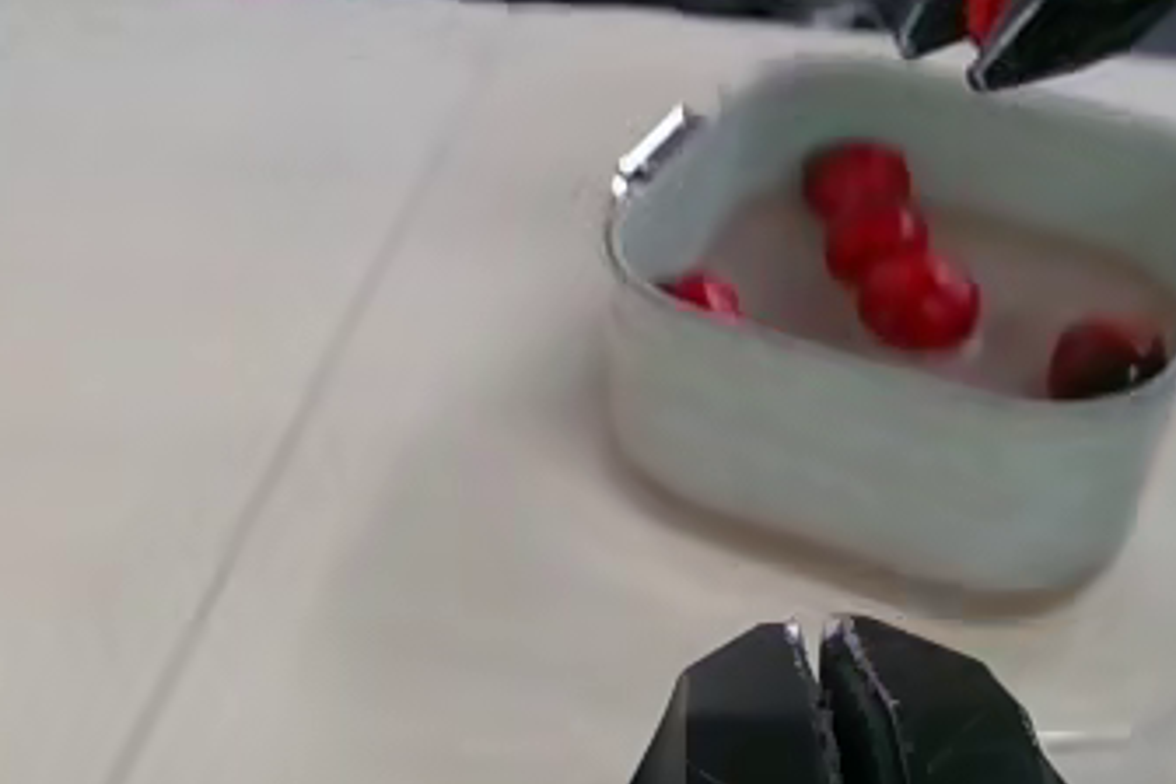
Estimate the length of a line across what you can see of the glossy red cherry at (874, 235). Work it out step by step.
Actual size: about 2.8 cm
Edge pixels: (827, 259), (918, 214)
Size in pixels = sqrt((918 - 827)^2 + (259 - 214)^2) = 102 px
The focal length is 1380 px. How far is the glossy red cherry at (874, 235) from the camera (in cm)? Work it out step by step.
Distance from the camera = focal length * actual size / size in pixels = 1380 * 2.8 / 102 = 37.9 cm
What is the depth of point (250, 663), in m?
0.335
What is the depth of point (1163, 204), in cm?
39.2
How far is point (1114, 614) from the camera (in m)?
0.356
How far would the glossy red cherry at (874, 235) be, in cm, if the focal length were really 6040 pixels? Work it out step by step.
Distance from the camera = focal length * actual size / size in pixels = 6040 * 2.8 / 102 = 165.8 cm
